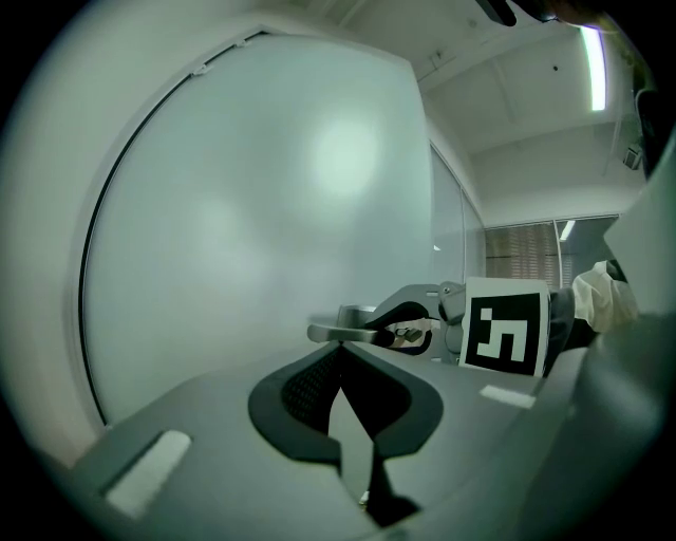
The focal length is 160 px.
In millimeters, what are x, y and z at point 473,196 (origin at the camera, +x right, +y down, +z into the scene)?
(1888, -1015, 1726)

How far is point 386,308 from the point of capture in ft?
0.658

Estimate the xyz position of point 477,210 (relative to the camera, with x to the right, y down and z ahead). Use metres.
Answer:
(2.023, -0.839, 1.812)

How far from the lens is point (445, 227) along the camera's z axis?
3.398 ft

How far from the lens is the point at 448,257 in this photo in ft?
3.463

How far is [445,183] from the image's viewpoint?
1.109m

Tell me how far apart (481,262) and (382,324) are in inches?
97.53

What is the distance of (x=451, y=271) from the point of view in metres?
1.097

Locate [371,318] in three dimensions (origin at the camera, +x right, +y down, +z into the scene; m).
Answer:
(0.045, 0.070, 0.212)

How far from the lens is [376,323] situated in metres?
0.204

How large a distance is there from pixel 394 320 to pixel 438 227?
1034 mm

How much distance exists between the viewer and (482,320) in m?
0.090

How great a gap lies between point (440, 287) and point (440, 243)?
1.026 metres

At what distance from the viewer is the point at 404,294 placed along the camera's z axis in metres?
0.187

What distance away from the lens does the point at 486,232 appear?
82.38 inches
